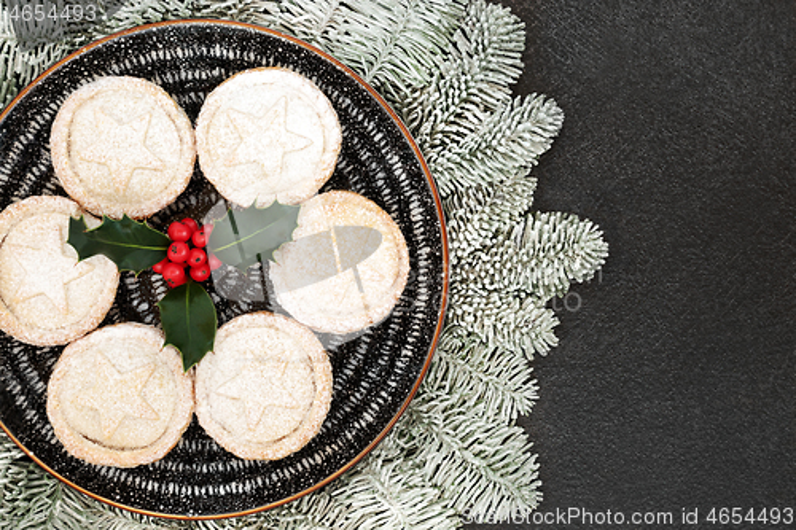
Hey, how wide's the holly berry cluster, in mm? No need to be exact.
Approximately 32 mm.
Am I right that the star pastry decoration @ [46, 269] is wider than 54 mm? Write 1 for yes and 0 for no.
0
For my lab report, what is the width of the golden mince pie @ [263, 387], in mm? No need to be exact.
roughly 69 mm
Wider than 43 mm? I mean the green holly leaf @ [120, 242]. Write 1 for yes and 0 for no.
0
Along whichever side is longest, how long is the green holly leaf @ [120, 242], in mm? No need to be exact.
I'd say 45 mm.
